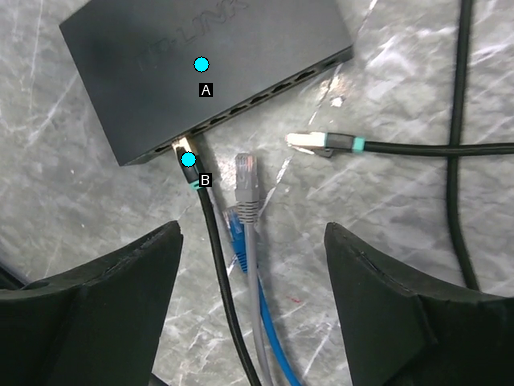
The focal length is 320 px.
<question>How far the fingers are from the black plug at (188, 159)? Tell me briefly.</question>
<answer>Roughly 75 millimetres.</answer>
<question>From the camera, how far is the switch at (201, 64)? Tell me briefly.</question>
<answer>180 millimetres.</answer>
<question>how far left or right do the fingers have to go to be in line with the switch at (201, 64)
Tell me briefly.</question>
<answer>Probably 31 millimetres left.</answer>
